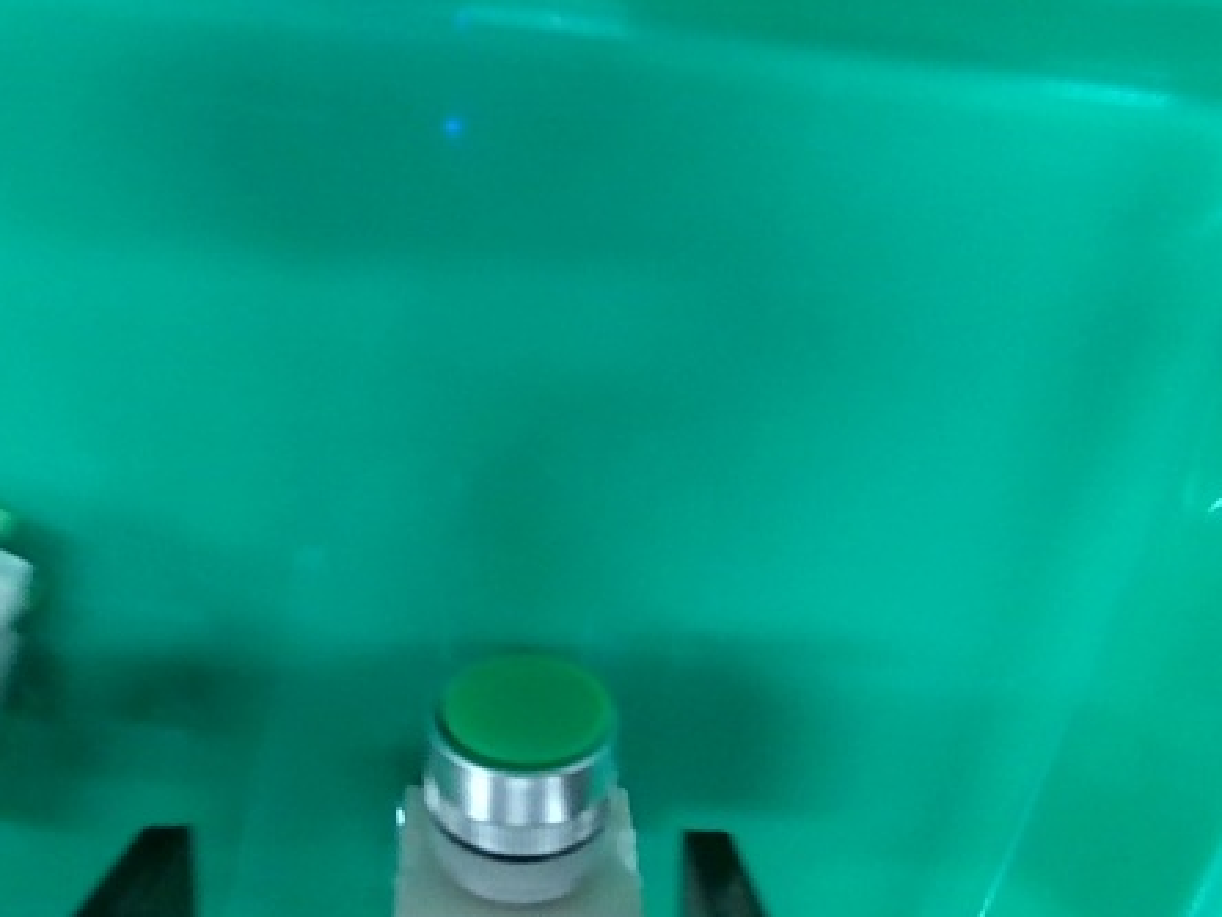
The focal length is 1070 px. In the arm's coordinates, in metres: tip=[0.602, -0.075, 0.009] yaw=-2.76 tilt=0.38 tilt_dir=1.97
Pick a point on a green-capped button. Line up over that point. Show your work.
Green-capped button: pixel (516, 866)
Going straight down, the gripper lands at: (436, 872)
Error right in the picture ≈ 0.013 m
Error up in the picture ≈ 0.015 m
Picture right, in the arm's axes = (cos(yaw), sin(yaw)) = (cos(-2.76), sin(-2.76)) = (-0.928, -0.372)
Picture up, in the arm's axes = (-sin(yaw), cos(yaw)) = (0.372, -0.928)
Move = error right × picture right + error up × picture up = 0.013 × (-0.928, -0.372) + 0.015 × (0.372, -0.928) = (-0.006, -0.019) m
Goal = tip + move = (0.602, -0.075) + (-0.006, -0.019) = (0.596, -0.094) m
Length of the move = √((-0.006)² + (-0.019)²) = 0.01992 m
Already lined up (within 0.02 m)? 0.01992 < 0.02, so yes
